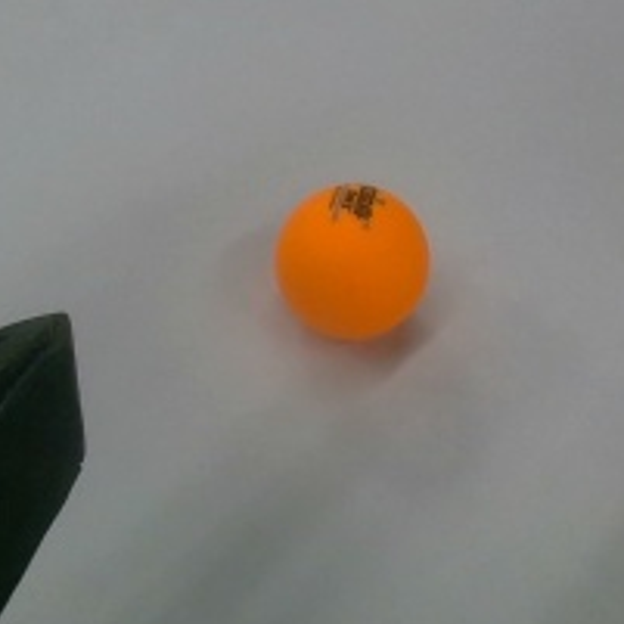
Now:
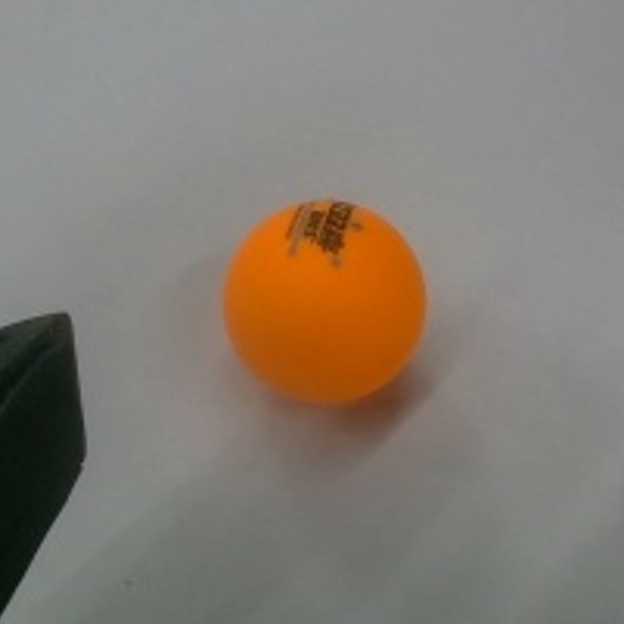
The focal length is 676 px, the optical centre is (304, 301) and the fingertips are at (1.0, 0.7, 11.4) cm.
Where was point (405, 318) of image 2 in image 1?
[414, 271]
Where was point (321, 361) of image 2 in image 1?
[352, 302]
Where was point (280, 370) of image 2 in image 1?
[320, 311]
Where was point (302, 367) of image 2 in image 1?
[338, 307]
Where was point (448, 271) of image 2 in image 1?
[449, 242]
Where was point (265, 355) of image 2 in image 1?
[309, 299]
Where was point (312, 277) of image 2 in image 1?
[349, 237]
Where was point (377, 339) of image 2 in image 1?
[394, 288]
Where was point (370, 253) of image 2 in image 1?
[391, 221]
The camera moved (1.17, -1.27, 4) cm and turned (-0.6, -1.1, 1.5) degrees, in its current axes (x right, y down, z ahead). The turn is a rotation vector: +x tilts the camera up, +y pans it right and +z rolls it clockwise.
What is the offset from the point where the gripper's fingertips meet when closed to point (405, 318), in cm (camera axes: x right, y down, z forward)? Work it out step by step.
Same point in image 1: (414, 271)
Lens distortion: small
Corrected for the turn = (414, 271) rotated by (0.6, 1.1, -1.5) degrees = (427, 261)
Disparity in y = 261 - 318 = -57 px
Pixels from centre = 261 - 301 = -40 px
Depth = (focal length * move down - pixels from centre * move ahead) / disparity = (676 * (-1.27) - (-40) * 4) / (-57) = (-858.52 - (-160)) / (-57) = -698.52 / (-57) = 12.3 cm
Right of the camera = (x - centre x) * depth / focal length = (405 - 304) * 12.3 / 676 = 1.8 cm
Down from the camera = (y - centre y) * depth / focal length = (318 - 301) * 12.3 / 676 = 0.3 cm
From the fingertips = (right, down, depth) - fingertips = (1.8, 0.3, 12.3) - (1.0, 0.7, 11.4) = (0.8, -0.4, 0.9) cm
Between the fingers? maybe
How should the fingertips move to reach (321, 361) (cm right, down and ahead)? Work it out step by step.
Same point in image 1: (352, 302)
Lens distortion: small
Corrected for the turn = (352, 302) rotated by (0.6, 1.1, -1.5) degrees = (365, 293)
Disparity in y = 293 - 361 = -68 px
Pixels from centre = 293 - 301 = -8 px
Depth = (focal length * move down - pixels from centre * move ahead) / disparity = (676 * (-1.27) - (-8) * 4) / (-68) = (-858.52 - (-32)) / (-68) = -826.52 / (-68) = 12.2 cm
Right of the camera = (x - centre x) * depth / focal length = (321 - 304) * 12.2 / 676 = 0.3 cm
Down from the camera = (y - centre y) * depth / focal length = (361 - 301) * 12.2 / 676 = 1.1 cm
From the fingertips = (right, down, depth) - fingertips = (0.3, 1.1, 12.2) - (1.0, 0.7, 11.4) = (-0.7, 0.4, 0.8) cm
Between the fingers? maybe
